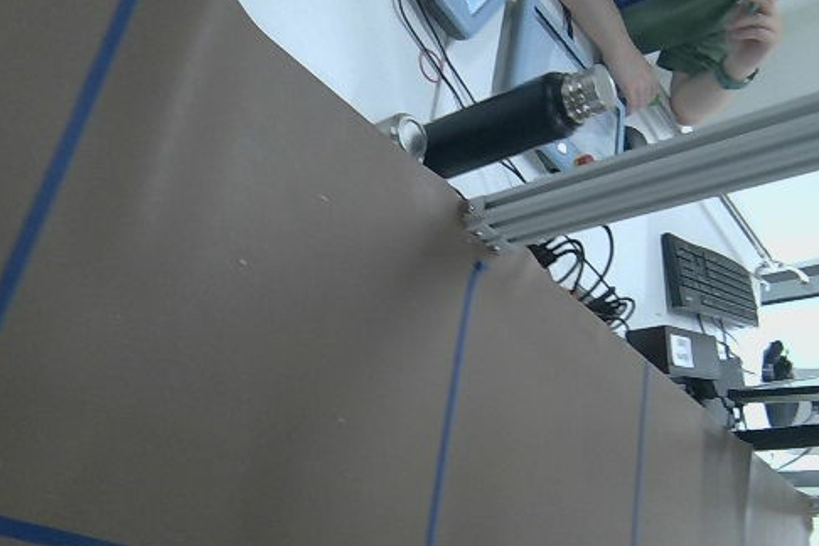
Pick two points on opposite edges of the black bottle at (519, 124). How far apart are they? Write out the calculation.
Real size ≈ 5.7 cm
Edge pixels: (506, 92), (529, 148)
Apparent size = √((529 - 506)² + (148 - 92)²) = 61 px
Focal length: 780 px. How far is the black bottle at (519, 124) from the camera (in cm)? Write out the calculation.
Distance from the camera = focal length × real size / apparent size = 780 × 5.7 / 61 = 72.9 cm
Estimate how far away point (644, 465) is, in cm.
102.3
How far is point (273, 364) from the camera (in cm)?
57.2
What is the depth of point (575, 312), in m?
0.931
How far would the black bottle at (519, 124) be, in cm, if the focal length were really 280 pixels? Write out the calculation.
Distance from the camera = focal length × real size / apparent size = 280 × 5.7 / 61 = 26.2 cm
